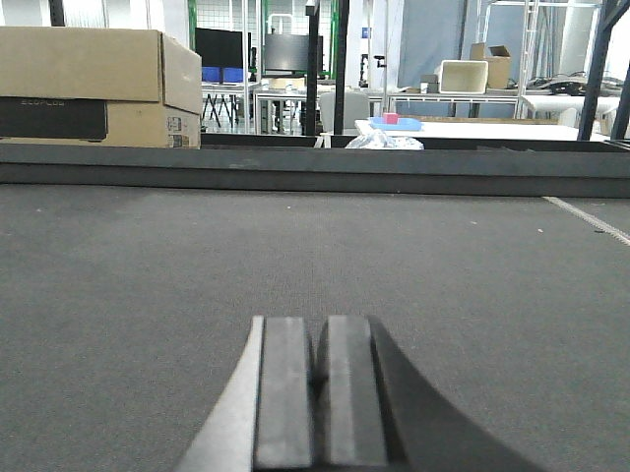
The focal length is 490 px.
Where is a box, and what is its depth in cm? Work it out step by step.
Pixel: (91, 86)
Opposite edges: (98, 145), (102, 29)
Apparent span = √((102 − 98)² + (145 − 29)²) = 116 px
True span ≈ 21.2 cm
Distance = focal length × true span ÷ apparent span = 490 × 21.2 ÷ 116 = 89.6 cm
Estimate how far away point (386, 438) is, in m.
0.080
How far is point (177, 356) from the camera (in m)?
0.412
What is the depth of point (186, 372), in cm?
39.1
